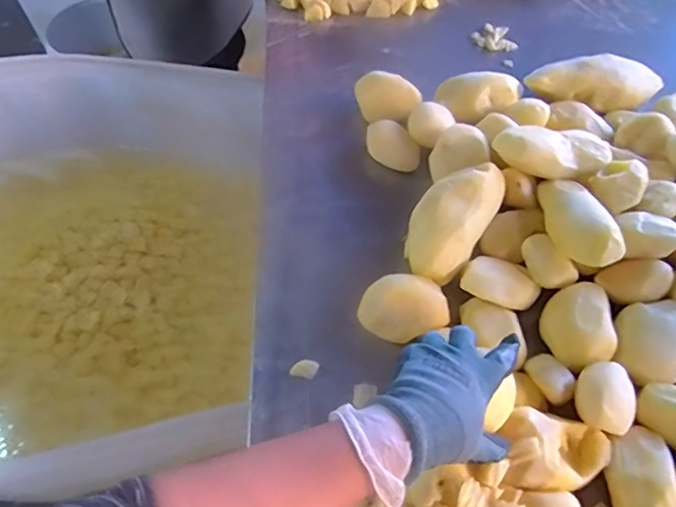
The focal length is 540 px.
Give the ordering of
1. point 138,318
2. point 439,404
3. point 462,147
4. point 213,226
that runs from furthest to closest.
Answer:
point 213,226, point 138,318, point 462,147, point 439,404

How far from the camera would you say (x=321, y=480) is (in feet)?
1.111

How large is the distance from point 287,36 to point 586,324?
1.934 feet

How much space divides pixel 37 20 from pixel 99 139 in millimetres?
699

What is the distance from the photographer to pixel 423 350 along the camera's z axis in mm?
442

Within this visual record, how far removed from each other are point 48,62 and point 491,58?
805mm

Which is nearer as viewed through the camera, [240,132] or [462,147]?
[462,147]

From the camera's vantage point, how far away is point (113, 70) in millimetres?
1056

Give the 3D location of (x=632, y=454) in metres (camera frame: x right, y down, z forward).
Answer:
(0.252, 0.173, 0.466)

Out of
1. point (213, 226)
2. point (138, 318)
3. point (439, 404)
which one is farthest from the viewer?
point (213, 226)

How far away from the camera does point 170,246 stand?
3.469 feet

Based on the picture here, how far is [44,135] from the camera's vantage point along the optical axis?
43.08 inches

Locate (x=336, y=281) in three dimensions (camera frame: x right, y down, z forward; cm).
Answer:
(-0.2, 3.1, 59.1)

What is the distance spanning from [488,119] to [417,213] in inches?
6.84

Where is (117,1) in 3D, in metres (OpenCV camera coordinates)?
(-0.414, -0.473, 1.023)

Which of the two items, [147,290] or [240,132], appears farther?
[240,132]

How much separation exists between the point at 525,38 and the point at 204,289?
0.686 meters

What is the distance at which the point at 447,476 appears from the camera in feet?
1.444

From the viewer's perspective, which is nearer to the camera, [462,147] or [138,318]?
[462,147]

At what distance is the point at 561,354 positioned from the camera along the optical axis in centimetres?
51.7

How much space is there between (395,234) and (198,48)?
0.746m

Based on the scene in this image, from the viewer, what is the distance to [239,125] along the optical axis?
3.711 ft

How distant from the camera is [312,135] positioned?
0.695 m
